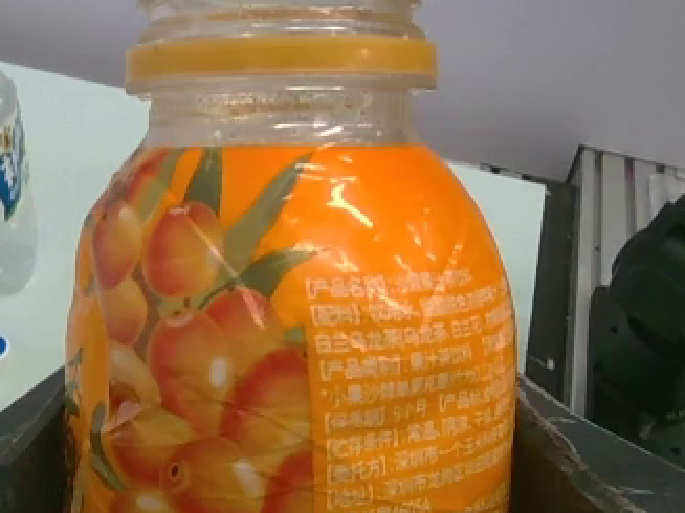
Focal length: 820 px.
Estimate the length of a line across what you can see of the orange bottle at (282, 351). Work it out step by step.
Actual size ≈ 5.9 cm
Edges: (68, 351), (514, 351)
Size in the image = 514 - 68 = 446 px
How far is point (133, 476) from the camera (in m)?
0.097
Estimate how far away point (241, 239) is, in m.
0.096
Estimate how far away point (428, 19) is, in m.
0.758
